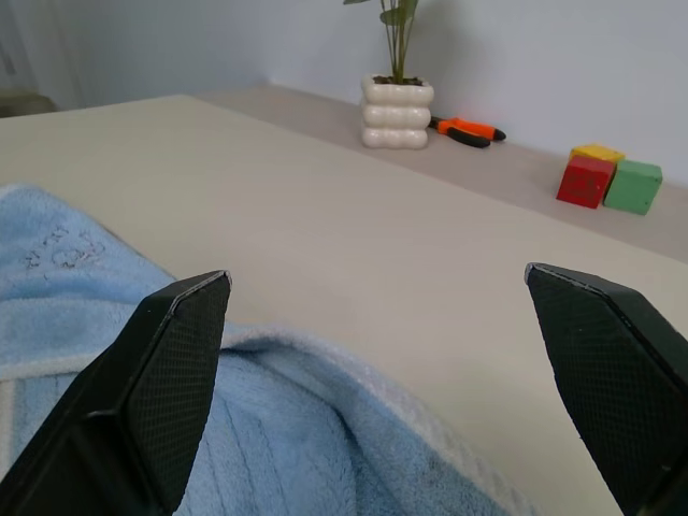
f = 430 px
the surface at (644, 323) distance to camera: 6.8 centimetres.
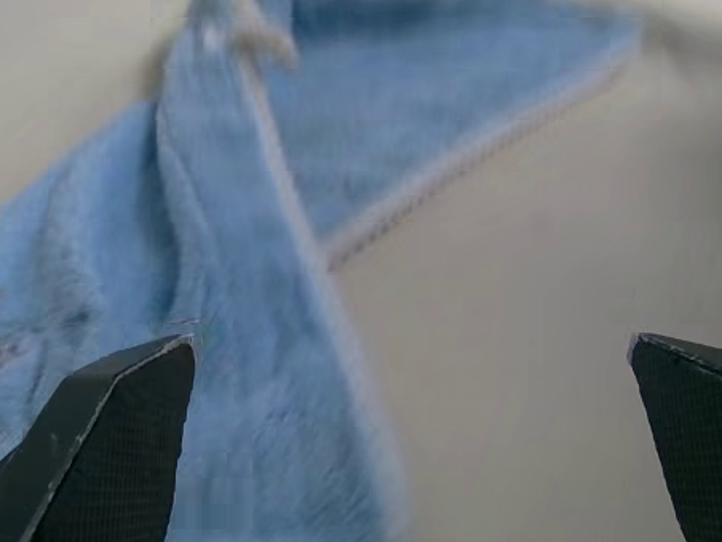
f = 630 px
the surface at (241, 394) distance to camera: 15.6 centimetres.
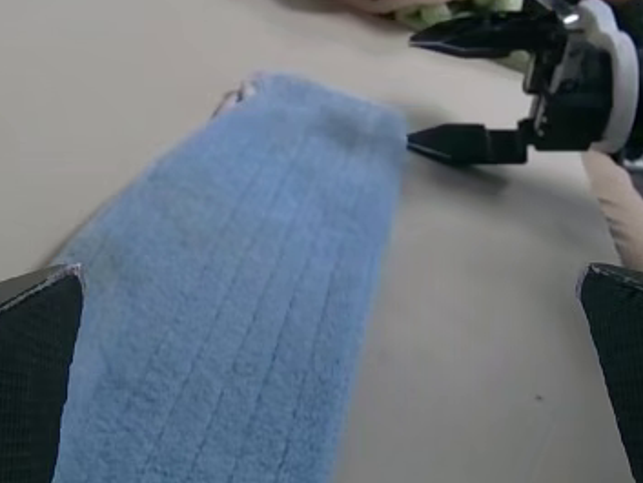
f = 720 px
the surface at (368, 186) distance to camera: 37.3 centimetres.
